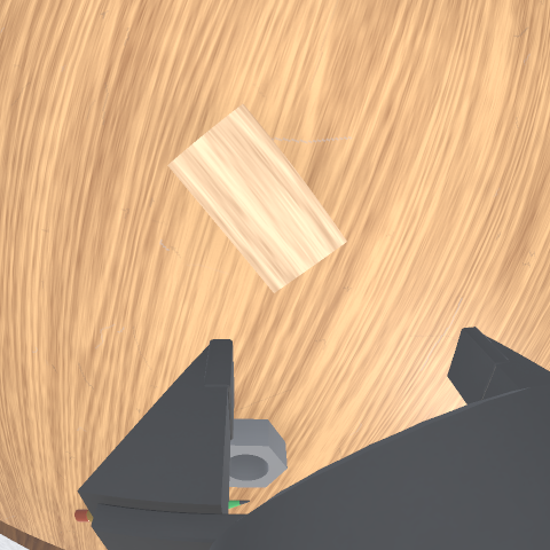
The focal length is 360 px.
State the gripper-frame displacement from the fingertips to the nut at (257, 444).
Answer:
2.9 cm to the left, 5.3 cm down and 1.4 cm forward in the gripper frame.
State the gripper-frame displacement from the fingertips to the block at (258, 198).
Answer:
3.1 cm to the left, 5.0 cm up and 0.3 cm forward in the gripper frame.
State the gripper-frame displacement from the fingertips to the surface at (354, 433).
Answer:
2.0 cm to the right, 6.6 cm down and 2.8 cm forward in the gripper frame.
